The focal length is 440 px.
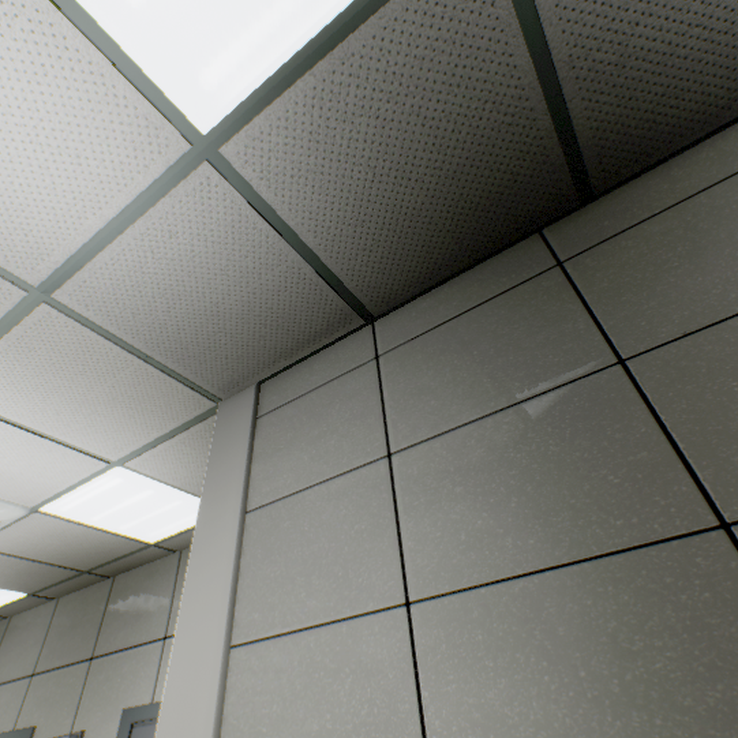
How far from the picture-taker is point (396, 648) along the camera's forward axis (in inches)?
49.1

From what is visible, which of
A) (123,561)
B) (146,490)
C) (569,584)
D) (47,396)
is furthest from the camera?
(123,561)

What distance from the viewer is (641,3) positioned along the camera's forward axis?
1.20 meters

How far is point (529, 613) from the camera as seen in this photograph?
1109 mm

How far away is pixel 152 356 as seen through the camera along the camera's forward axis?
2.11 meters

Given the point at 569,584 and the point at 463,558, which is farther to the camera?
the point at 463,558

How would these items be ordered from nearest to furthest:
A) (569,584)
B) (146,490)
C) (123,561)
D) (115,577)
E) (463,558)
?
(569,584)
(463,558)
(146,490)
(123,561)
(115,577)

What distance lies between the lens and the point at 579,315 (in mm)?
1458

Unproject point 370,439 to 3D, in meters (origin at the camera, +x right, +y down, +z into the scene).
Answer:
(0.00, 0.27, 1.70)

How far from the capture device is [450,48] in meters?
1.25

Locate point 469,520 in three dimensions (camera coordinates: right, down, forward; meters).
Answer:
(0.30, 0.45, 1.32)

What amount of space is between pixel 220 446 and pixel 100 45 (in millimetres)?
1646

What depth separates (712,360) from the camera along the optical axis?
1163 millimetres

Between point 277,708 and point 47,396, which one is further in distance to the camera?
point 47,396

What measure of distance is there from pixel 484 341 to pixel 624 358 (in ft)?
1.53

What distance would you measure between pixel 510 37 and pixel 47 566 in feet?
17.1

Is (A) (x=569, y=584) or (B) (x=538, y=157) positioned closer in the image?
(A) (x=569, y=584)

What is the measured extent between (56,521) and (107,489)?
2.45 ft

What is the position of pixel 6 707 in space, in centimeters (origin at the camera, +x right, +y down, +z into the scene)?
(-352, 327, 430)

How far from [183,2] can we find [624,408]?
162cm

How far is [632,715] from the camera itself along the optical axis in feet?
3.01

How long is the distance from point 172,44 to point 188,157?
321mm

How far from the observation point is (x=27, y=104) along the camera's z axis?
1.27m
